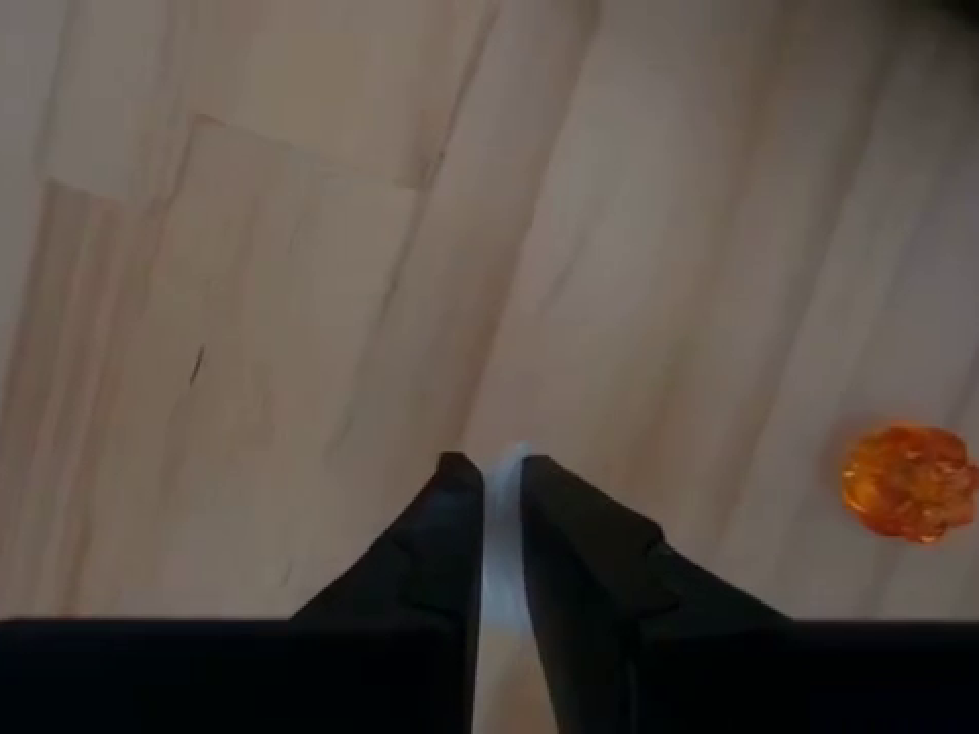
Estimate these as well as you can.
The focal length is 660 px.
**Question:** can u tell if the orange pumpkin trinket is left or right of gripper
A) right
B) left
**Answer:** A) right

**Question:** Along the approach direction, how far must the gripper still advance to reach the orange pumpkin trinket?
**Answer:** 1.4 cm

